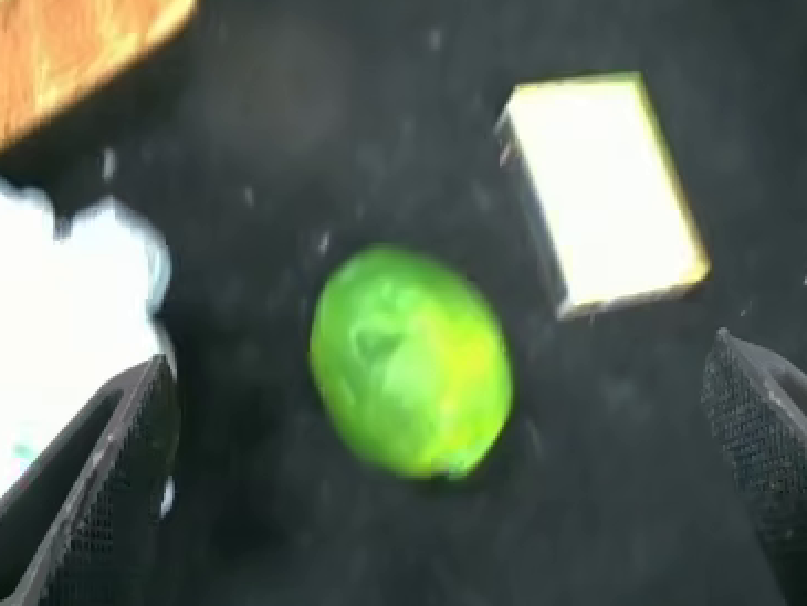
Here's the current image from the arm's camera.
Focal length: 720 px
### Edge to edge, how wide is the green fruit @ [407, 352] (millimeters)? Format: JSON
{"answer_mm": 71}

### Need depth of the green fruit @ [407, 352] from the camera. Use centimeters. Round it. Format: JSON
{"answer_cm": 22}

